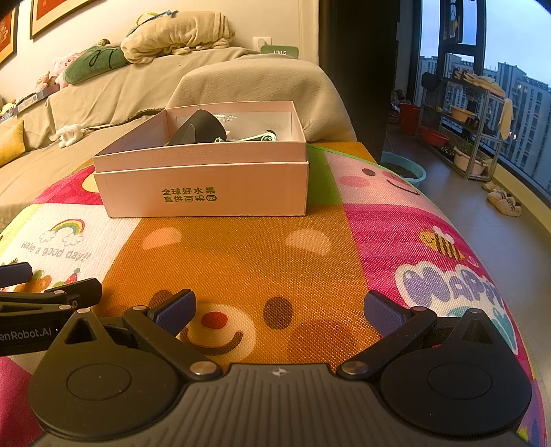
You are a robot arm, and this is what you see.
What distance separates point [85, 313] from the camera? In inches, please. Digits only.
2.7
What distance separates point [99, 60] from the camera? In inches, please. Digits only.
28.0
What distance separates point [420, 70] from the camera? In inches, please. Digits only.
95.6
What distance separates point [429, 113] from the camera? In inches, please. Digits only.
80.7
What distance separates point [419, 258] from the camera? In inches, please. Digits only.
7.0
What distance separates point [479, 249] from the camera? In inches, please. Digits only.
38.7
